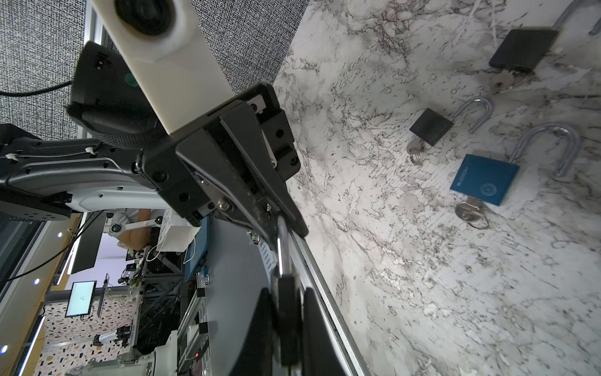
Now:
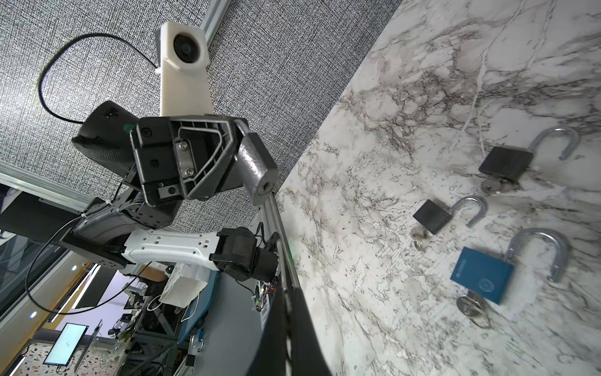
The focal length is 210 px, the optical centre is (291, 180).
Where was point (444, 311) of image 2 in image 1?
[441, 219]
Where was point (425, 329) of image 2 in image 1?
[421, 238]
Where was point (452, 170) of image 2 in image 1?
[455, 70]
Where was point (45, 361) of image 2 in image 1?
[66, 315]
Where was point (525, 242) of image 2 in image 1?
[533, 140]
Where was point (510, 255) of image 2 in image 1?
[516, 156]
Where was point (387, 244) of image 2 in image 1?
[381, 164]
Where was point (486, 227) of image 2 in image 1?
[491, 130]
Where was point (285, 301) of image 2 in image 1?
on the gripper
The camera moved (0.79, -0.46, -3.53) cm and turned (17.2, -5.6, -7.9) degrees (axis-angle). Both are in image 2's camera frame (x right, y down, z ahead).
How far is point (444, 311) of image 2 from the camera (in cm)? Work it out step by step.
Same point in image 1: (441, 219)
Lens distortion: small, but non-square pixels can throw off triangulation
Depth by eye: about 21.1 cm
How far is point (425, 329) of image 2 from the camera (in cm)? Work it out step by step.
Same point in image 1: (421, 238)
Lens distortion: small, but non-square pixels can throw off triangulation
Depth by eye: about 21.8 cm
